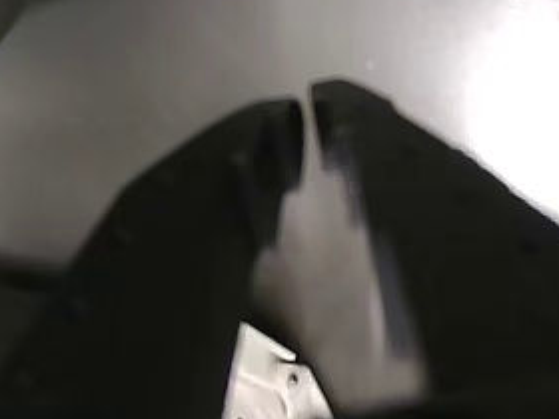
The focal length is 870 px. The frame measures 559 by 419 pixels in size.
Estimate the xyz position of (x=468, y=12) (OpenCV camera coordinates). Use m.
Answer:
(0.031, -0.033, 0.139)

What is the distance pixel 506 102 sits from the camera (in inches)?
5.72

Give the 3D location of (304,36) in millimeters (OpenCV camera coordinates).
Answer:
(5, -33, 163)

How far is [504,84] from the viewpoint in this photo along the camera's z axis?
0.144m

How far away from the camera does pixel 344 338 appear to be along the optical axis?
0.216 metres

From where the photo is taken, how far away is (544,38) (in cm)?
13.3

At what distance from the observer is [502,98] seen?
14.6 cm

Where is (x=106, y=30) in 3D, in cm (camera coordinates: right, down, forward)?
(-4.2, -4.2, 19.9)

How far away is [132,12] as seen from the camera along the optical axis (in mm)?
189

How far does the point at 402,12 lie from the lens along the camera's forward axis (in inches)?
5.78

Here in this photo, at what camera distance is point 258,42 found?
0.561 ft

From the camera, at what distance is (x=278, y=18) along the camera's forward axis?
165 mm
